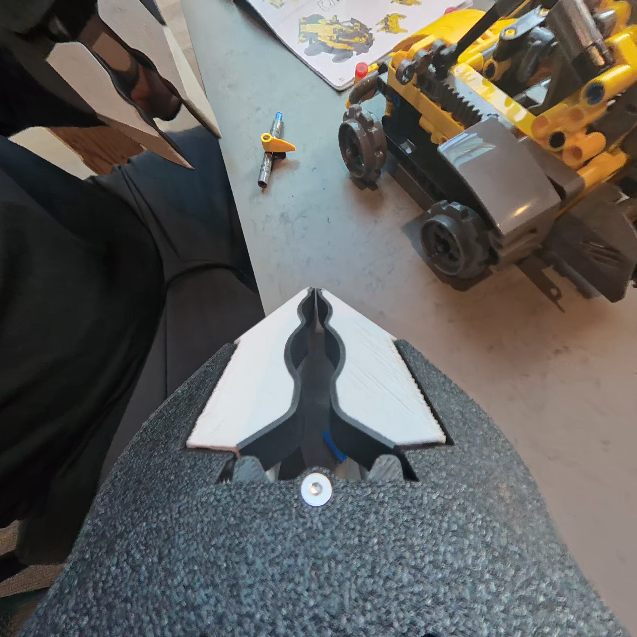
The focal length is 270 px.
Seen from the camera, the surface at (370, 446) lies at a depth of 6.7 cm.
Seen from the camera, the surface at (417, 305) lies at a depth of 14.7 cm.
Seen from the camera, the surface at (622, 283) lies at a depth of 10.1 cm.
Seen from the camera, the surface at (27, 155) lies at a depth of 23.5 cm.
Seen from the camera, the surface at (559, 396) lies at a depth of 12.4 cm.
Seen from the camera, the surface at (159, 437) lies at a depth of 6.5 cm.
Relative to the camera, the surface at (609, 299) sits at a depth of 10.8 cm.
